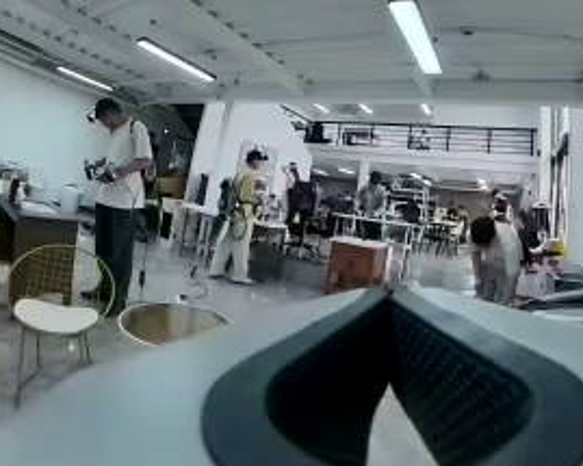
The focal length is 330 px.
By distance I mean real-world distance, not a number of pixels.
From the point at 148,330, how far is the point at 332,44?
3.10 m

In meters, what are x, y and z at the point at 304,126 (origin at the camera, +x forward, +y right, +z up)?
(5.708, 0.181, 1.868)

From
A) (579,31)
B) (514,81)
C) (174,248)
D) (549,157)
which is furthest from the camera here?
(174,248)

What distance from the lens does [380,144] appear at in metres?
5.30

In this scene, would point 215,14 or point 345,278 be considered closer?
point 215,14

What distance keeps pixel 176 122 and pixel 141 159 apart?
4357 millimetres

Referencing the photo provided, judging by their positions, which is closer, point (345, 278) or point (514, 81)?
point (514, 81)

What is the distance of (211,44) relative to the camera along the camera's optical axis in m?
3.83

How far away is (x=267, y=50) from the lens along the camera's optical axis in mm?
3714

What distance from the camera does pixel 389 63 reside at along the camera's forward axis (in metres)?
3.34

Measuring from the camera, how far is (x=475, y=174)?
4.90 m

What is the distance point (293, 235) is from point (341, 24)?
336.1 cm

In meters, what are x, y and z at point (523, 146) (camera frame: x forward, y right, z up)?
(4.324, 3.740, 1.233)

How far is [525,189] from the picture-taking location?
14.781 ft

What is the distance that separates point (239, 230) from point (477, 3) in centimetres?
375.1

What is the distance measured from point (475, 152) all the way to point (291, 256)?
11.260ft

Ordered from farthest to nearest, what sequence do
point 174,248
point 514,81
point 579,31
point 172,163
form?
point 172,163
point 174,248
point 514,81
point 579,31

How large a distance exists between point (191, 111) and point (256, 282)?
357.3 centimetres

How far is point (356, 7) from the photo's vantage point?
2344 mm

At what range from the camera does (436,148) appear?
5.00m

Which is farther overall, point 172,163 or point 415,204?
point 172,163

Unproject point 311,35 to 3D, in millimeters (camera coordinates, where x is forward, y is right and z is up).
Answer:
(3072, 117, 2057)

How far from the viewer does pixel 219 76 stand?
197.35 inches
